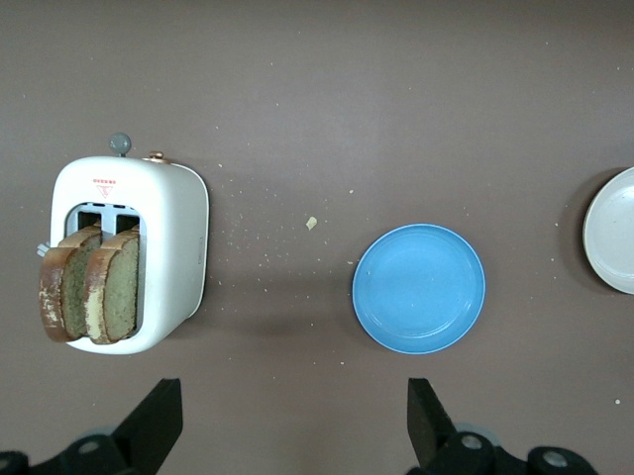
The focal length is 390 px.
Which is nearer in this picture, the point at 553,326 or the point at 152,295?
the point at 152,295

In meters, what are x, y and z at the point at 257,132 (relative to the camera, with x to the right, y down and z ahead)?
(-0.092, -0.160, 0.557)

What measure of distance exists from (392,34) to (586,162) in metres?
0.347

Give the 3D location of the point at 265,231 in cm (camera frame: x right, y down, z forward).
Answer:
(-8.2, -1.6, 57.4)

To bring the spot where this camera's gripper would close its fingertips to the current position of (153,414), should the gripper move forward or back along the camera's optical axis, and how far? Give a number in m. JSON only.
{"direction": "back", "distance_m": 0.040}

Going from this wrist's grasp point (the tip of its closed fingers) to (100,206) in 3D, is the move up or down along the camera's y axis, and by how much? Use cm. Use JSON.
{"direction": "up", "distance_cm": 10.1}

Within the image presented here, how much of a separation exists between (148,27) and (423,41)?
0.391 metres

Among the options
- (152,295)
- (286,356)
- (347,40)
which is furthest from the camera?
(286,356)

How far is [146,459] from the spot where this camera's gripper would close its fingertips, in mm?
64

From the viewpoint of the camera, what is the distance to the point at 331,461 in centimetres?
62.2

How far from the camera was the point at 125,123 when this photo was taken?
21.71 inches

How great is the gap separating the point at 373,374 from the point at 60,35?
26.61 inches

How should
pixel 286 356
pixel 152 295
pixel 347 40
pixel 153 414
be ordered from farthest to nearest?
pixel 286 356 > pixel 347 40 > pixel 152 295 > pixel 153 414

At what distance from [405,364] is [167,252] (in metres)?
0.397

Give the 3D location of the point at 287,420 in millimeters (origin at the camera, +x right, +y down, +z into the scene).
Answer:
(-53, 286, 612)

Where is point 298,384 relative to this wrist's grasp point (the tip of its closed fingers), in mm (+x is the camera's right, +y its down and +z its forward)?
(-24, 163, 441)

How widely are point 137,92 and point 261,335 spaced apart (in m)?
0.402

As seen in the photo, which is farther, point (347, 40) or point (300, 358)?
point (300, 358)

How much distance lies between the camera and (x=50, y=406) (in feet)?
1.972

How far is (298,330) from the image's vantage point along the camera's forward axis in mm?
594

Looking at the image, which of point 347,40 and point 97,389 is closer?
point 347,40

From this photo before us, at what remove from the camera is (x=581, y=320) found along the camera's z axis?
0.599m

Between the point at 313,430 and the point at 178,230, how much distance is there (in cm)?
39.3

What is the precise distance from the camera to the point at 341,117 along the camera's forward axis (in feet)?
1.825

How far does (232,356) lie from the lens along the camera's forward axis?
0.597 metres

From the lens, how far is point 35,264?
1.884 feet

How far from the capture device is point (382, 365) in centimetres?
60.3
